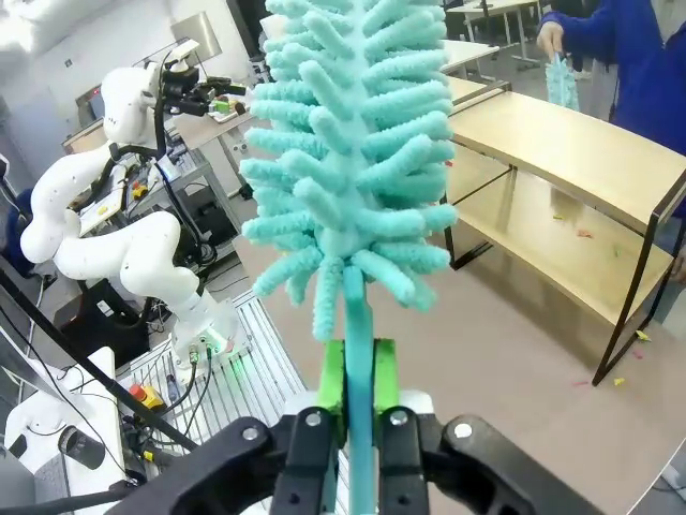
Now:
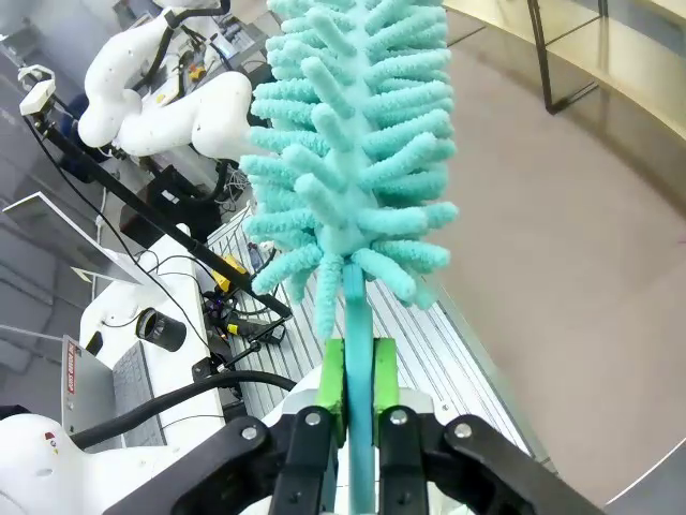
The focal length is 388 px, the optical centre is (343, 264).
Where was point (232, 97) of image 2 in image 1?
[160, 238]
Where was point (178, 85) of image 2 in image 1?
[121, 199]
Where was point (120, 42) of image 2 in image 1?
[67, 164]
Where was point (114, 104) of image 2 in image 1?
[55, 224]
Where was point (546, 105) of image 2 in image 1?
[449, 261]
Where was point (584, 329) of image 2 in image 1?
hidden
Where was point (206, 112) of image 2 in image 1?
[135, 249]
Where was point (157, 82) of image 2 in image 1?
[102, 192]
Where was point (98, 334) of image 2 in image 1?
[22, 437]
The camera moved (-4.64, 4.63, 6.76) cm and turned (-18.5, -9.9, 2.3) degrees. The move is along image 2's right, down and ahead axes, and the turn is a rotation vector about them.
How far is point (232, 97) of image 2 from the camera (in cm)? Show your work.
Same point in image 1: (160, 238)
Lens distortion: too large to triangulate
Depth ≈ 79.7 cm
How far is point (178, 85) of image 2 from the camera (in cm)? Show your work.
Same point in image 1: (121, 199)
Lens distortion: too large to triangulate
Depth ≈ 201.7 cm
